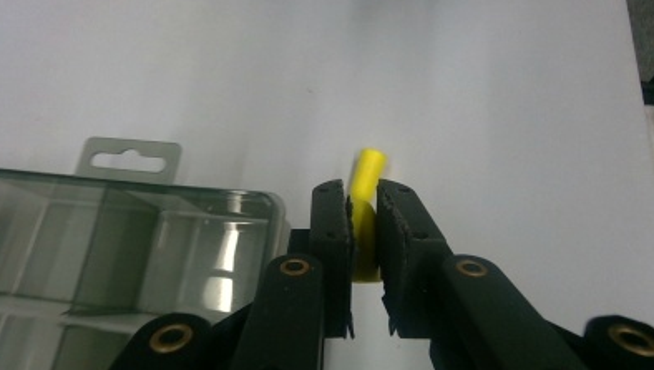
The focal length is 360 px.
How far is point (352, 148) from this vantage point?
17.5 cm

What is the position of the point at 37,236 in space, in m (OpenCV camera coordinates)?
(-0.142, 0.025, 0.175)

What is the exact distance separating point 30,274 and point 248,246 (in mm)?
106

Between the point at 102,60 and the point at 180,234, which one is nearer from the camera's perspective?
the point at 180,234

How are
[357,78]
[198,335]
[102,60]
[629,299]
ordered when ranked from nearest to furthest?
1. [198,335]
2. [629,299]
3. [357,78]
4. [102,60]

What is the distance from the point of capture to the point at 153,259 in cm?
16.5

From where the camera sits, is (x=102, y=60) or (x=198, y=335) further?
(x=102, y=60)

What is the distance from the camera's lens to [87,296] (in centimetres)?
12.7

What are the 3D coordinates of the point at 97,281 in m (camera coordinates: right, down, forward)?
(-0.084, 0.035, 0.131)

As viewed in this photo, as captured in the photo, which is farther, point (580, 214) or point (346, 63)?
point (346, 63)

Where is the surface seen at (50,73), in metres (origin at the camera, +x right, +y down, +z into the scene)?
(-0.160, -0.065, 0.209)

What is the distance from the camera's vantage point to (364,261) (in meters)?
0.096

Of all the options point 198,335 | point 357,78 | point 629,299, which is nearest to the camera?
point 198,335

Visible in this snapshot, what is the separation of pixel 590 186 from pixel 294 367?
6.56 inches

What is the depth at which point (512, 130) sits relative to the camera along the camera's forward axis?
17.0cm

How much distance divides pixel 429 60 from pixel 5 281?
0.765 feet

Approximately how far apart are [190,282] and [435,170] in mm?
123

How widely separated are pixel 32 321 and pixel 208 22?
0.174 metres

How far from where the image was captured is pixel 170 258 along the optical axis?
16.5 cm

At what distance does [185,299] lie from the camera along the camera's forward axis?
15.9 cm

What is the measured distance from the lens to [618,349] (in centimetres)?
5.1

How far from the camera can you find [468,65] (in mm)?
183

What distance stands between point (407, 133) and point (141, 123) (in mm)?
139
